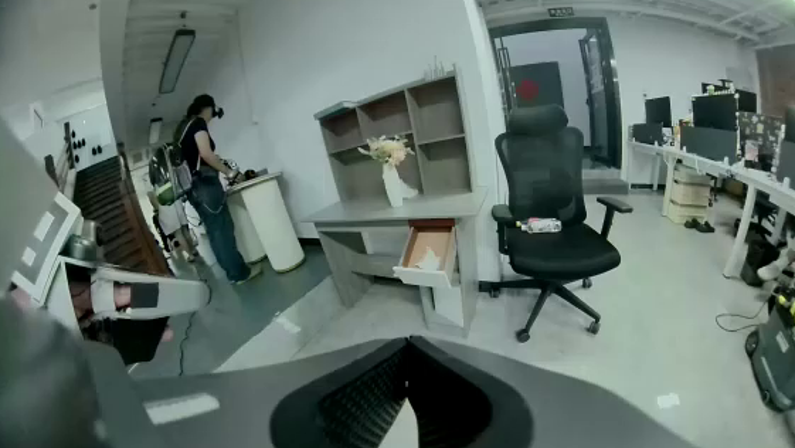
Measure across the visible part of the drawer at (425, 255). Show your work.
Physical size ~ 21.9 cm
Endpoints: (402, 255), (456, 257)
Apparent size = sqrt((456 - 402)**2 + (257 - 255)**2) = 54 px
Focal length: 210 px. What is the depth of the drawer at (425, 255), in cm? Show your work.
Depth = focal length * physical size / apparent size = 210 * 21.9 / 54 = 85.2 cm
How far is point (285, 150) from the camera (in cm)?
159.3
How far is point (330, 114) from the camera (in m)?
1.109
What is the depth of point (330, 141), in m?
1.280
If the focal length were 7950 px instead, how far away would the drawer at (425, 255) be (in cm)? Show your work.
Depth = focal length * physical size / apparent size = 7950 * 21.9 / 54 = 3224.2 cm
